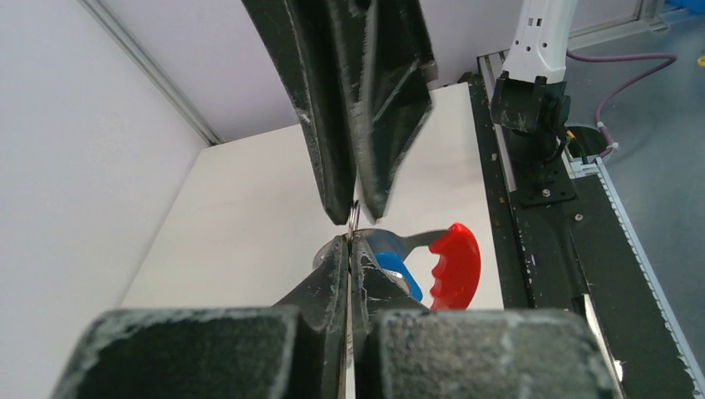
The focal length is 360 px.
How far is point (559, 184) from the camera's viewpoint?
1.645 ft

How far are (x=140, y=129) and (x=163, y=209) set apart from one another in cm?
19.2

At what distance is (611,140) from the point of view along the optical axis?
515 mm

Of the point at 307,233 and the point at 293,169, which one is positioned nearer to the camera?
the point at 307,233

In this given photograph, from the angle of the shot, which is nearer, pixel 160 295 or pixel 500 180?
pixel 500 180

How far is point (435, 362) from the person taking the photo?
31 millimetres

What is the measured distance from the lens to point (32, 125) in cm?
61.4

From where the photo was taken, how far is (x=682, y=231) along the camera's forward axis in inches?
16.27

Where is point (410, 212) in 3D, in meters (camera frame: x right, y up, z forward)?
(0.091, -0.019, 0.582)

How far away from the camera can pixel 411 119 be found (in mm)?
170

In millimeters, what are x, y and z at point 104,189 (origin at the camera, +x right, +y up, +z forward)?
(-504, 24, 714)

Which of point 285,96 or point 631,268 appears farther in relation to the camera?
point 285,96

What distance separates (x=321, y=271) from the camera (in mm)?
105

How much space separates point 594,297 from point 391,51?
399 mm

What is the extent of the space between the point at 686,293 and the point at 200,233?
0.774 metres

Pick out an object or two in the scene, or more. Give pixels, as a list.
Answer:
- blue key tag [401, 276]
- red band [453, 266]

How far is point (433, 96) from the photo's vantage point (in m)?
0.751

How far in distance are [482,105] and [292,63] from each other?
0.624 metres
